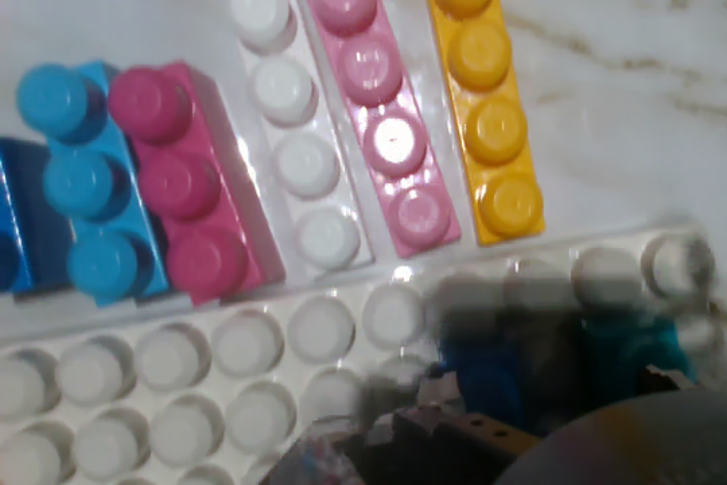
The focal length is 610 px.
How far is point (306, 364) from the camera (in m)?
0.27
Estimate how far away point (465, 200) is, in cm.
29.4
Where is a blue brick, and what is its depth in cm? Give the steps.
Position in the image: (115, 264)
Endpoints: (60, 66), (124, 297)
Apparent size = sqrt((124 - 60)^2 + (297 - 66)^2) = 240 px
Physical size: about 9.1 cm
Distance from the camera = focal length * physical size / apparent size = 610 * 9.1 / 240 = 23.1 cm
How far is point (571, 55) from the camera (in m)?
0.29
